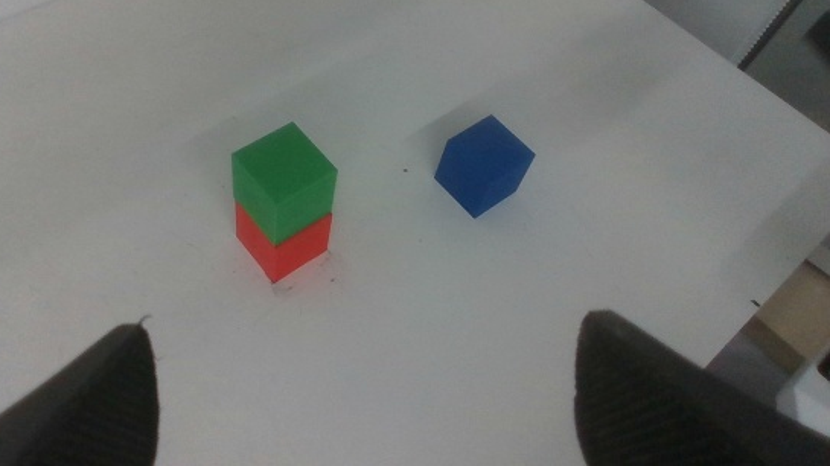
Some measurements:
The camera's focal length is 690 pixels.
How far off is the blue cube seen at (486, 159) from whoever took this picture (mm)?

Approximately 534 mm

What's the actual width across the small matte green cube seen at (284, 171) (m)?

Approximately 0.066 m

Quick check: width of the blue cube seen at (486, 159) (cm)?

Approximately 6.8 cm

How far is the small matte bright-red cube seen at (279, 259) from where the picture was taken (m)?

Approximately 0.488 m

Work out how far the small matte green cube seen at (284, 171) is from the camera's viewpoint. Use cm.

Approximately 44.7 cm

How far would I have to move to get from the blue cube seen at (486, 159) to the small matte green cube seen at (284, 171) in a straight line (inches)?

Approximately 6.8 in

